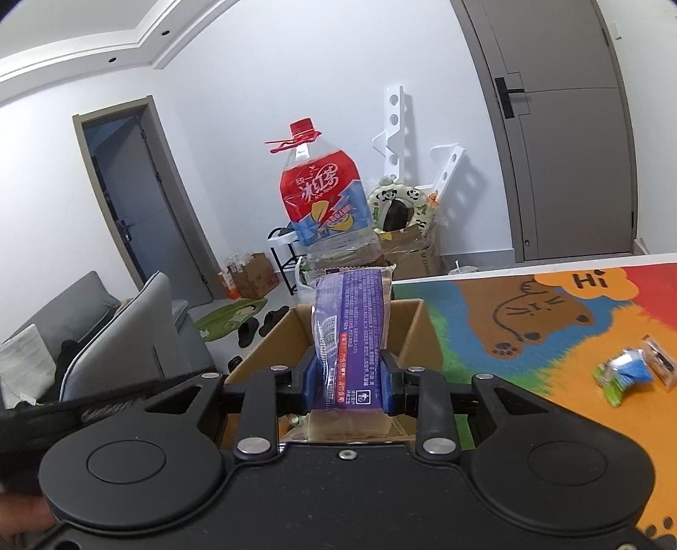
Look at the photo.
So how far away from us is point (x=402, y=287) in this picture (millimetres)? It's roughly 523 millimetres from the lens.
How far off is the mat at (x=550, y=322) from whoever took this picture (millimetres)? 325 millimetres or so.
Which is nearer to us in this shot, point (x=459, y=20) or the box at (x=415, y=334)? Should be the box at (x=415, y=334).
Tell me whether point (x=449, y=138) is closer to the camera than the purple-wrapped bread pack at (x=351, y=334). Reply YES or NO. NO.
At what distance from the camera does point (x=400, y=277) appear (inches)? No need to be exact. Around 71 inches.
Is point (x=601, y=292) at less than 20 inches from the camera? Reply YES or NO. YES.
